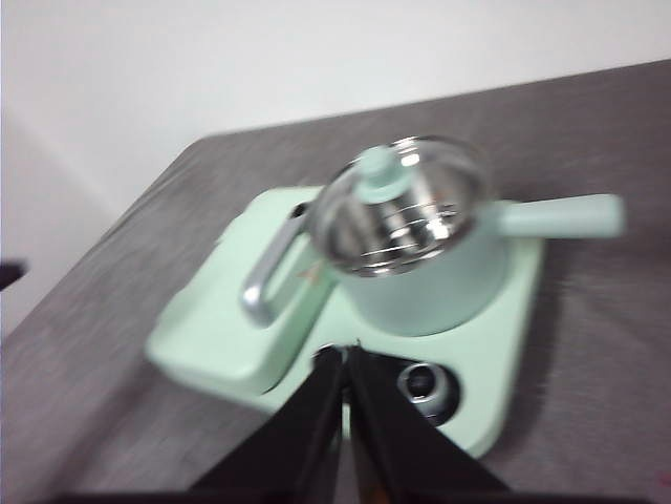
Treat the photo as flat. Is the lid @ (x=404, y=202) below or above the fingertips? above
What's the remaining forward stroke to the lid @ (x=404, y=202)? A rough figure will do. 25 centimeters
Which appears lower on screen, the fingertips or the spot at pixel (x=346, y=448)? the spot at pixel (x=346, y=448)
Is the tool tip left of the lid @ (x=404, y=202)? yes
